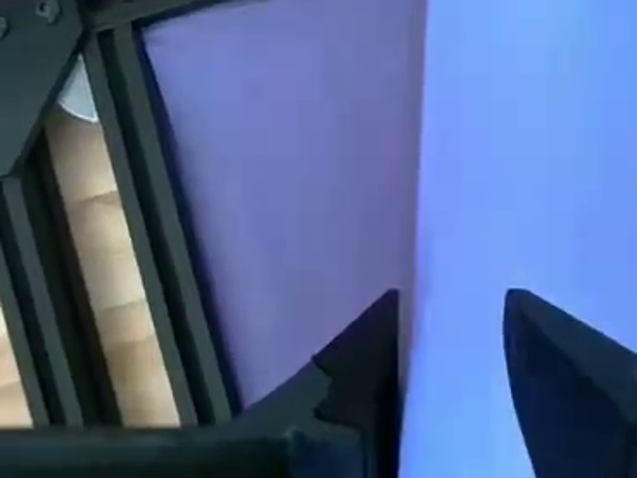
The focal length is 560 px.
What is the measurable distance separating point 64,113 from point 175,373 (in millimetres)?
108

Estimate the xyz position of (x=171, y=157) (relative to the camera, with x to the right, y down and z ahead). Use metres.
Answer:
(-0.052, -0.030, 0.213)

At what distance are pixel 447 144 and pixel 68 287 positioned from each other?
15.2 cm

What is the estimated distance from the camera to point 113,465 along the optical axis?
0.04m

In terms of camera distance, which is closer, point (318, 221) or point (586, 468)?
point (586, 468)

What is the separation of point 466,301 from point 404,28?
98 millimetres

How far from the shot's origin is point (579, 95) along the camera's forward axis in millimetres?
177

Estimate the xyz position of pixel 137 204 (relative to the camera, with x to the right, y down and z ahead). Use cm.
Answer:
(-6.3, -1.2, 21.1)

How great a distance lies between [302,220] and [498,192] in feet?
0.23

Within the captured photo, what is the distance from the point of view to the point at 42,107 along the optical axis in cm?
21.7

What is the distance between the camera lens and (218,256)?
21.1 centimetres

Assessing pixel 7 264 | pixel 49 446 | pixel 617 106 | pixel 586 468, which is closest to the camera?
pixel 49 446

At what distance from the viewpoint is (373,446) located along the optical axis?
0.07 meters

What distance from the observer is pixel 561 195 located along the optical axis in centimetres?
17.9

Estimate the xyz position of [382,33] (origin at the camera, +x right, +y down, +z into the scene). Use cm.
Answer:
(2.3, -7.3, 19.5)

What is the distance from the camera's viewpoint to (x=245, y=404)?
0.21m

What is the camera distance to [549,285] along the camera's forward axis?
179 mm

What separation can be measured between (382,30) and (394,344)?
0.14 meters

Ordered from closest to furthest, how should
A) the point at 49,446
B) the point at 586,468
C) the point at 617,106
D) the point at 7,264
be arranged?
1. the point at 49,446
2. the point at 586,468
3. the point at 617,106
4. the point at 7,264

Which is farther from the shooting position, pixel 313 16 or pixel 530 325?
pixel 313 16

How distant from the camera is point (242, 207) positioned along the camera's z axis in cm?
20.8

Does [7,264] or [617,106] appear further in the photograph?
[7,264]

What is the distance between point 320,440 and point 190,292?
171 millimetres
